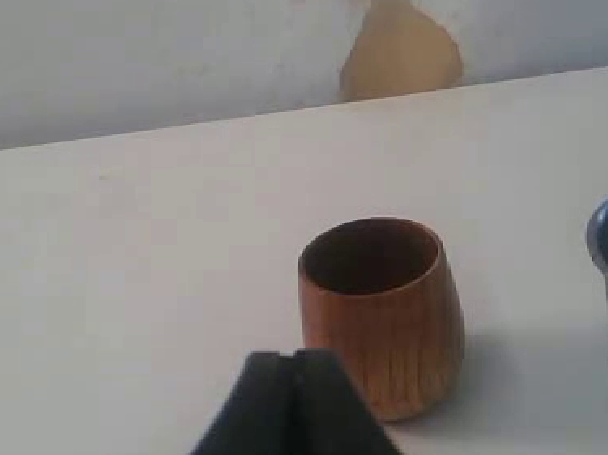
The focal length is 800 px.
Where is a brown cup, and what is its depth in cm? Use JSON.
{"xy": [383, 311], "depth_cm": 32.2}
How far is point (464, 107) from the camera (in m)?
0.659
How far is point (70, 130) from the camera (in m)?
0.783
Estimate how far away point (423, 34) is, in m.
0.692
